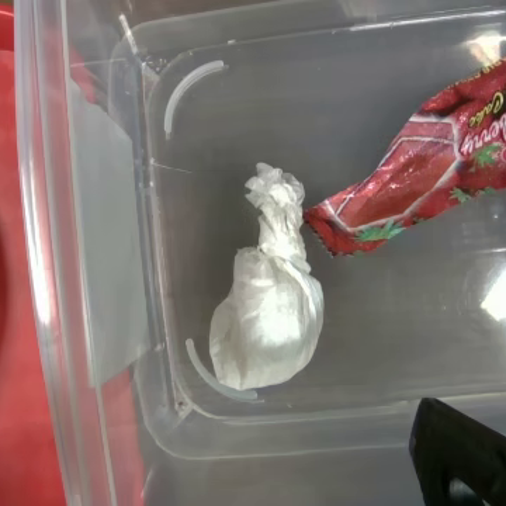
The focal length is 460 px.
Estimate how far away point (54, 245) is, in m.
0.107
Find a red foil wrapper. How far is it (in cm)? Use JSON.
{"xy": [464, 134], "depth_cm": 18.2}
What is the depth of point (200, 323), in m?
0.202
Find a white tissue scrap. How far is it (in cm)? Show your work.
Pixel: (270, 309)
Edges: (250, 388), (301, 183)
Apparent size = sqrt((301 - 250)^2 + (388 - 183)^2) = 211 px
Physical size: about 8.1 cm
Distance from the camera = focal length * physical size / apparent size = 460 * 8.1 / 211 = 17.7 cm
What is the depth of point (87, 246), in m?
0.119
